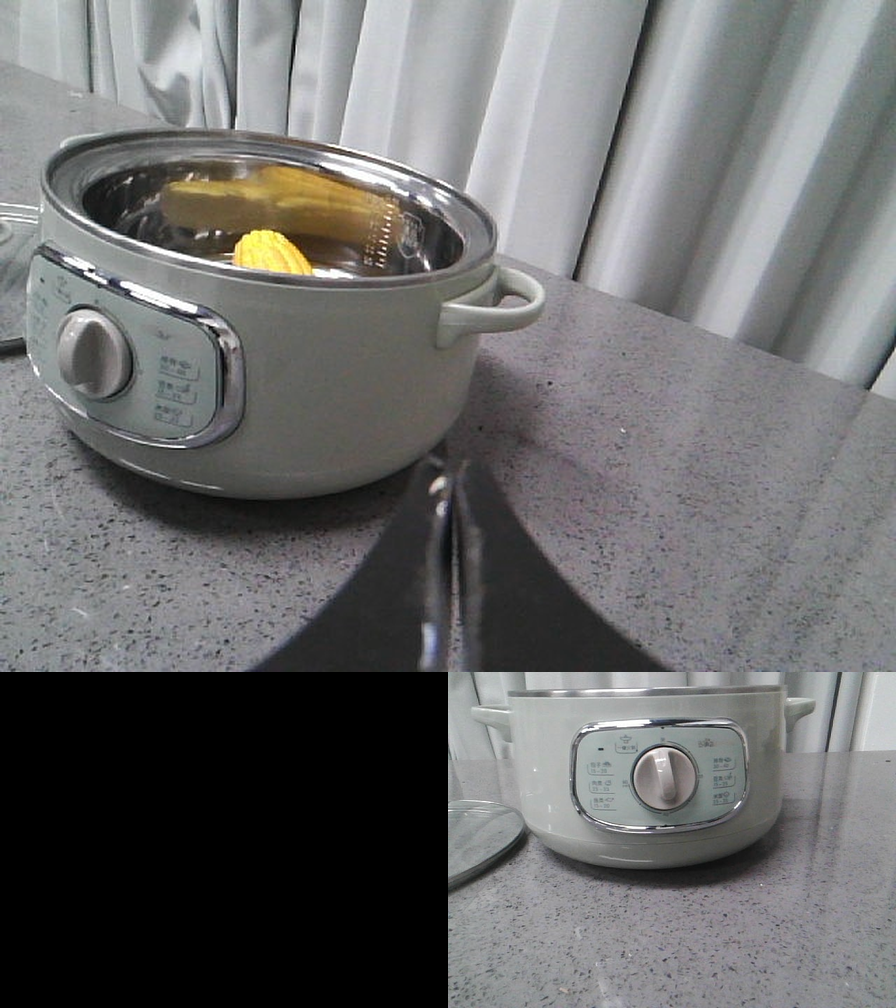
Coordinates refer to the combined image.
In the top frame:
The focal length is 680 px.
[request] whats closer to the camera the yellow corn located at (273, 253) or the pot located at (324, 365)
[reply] pot
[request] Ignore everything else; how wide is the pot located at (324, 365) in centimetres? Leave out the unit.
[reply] 21.6
